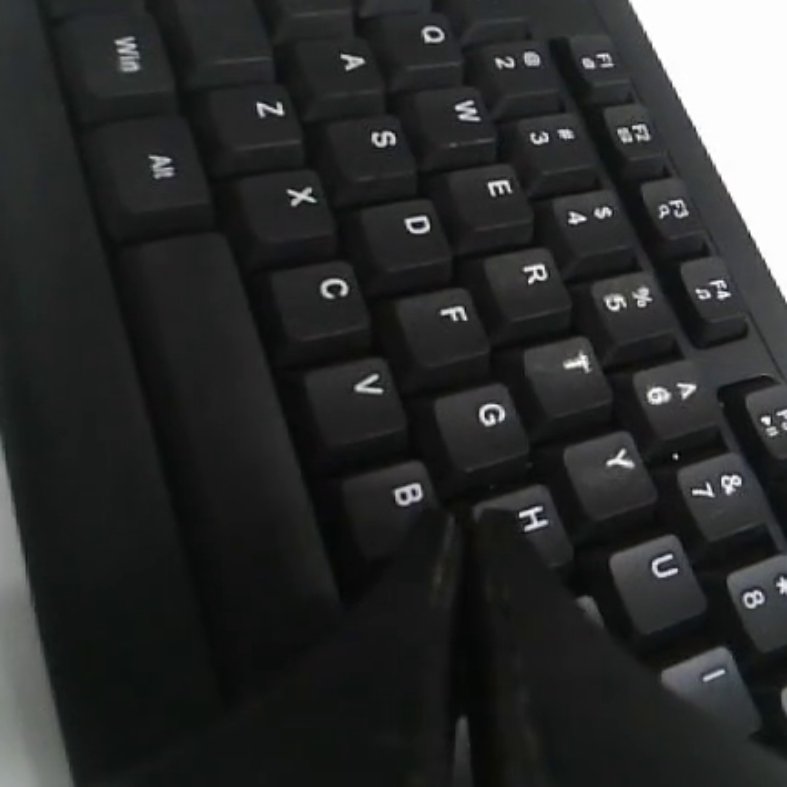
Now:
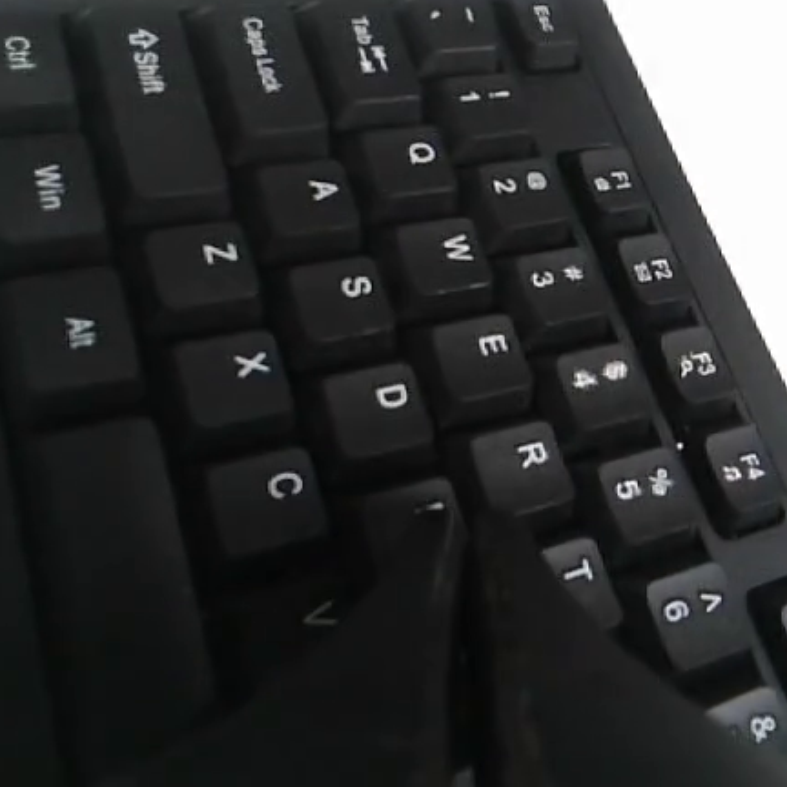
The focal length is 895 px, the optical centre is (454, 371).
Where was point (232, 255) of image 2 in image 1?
[279, 111]
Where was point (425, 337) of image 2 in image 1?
[442, 181]
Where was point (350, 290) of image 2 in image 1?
[378, 141]
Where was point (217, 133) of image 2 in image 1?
[261, 17]
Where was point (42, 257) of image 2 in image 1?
[125, 110]
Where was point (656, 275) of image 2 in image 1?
[636, 138]
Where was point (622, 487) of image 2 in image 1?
[610, 301]
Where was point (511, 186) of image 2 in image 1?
[510, 63]
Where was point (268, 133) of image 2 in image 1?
[304, 15]
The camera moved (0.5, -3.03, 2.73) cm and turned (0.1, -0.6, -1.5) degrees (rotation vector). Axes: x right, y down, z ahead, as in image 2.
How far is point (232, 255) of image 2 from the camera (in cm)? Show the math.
In image 1: (279, 111)
Lens distortion: small
With the camera's turn undone = (279, 111) rotated by (-0.1, 0.6, 1.5) degrees = (296, 109)
Disparity in y = 109 - 255 = -146 px
Pixels from centre = 109 - 371 = -262 px
Depth = (focal length × move down - pixels from centre × move ahead) / disparity = (895 × (-3.03) - (-262) × 2.73) / (-146) = (-2711.85 - (-715.26)) / (-146) = -1996.59 / (-146) = 13.7 cm
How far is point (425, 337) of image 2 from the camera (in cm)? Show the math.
In image 1: (442, 181)
Lens distortion: small
With the camera's turn undone = (442, 181) rotated by (-0.1, 0.6, 1.5) degrees = (456, 183)
Disparity in y = 183 - 337 = -154 px
Pixels from centre = 183 - 371 = -188 px
Depth = (focal length × move down - pixels from centre × move ahead) / disparity = (895 × (-3.03) - (-188) × 2.73) / (-154) = (-2711.85 - (-513.24)) / (-154) = -2198.61 / (-154) = 14.3 cm
